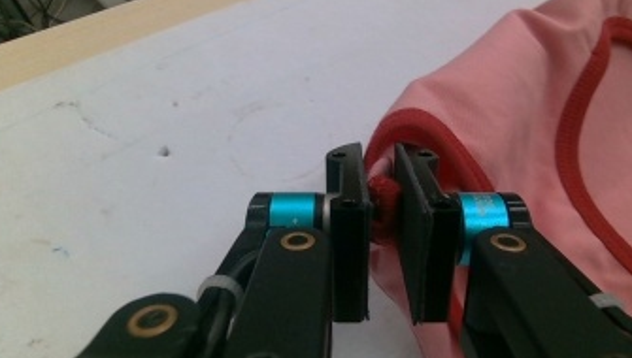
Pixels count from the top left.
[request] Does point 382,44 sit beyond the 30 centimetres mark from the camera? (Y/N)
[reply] N.
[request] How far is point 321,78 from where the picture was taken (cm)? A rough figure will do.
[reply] Maybe 23 centimetres.
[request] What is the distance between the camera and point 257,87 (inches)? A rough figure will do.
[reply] Depth: 9 inches.
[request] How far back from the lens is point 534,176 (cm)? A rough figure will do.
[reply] I'd estimate 18 centimetres.
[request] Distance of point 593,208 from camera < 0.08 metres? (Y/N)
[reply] N.
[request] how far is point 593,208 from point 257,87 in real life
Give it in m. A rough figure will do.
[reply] Roughly 0.17 metres.
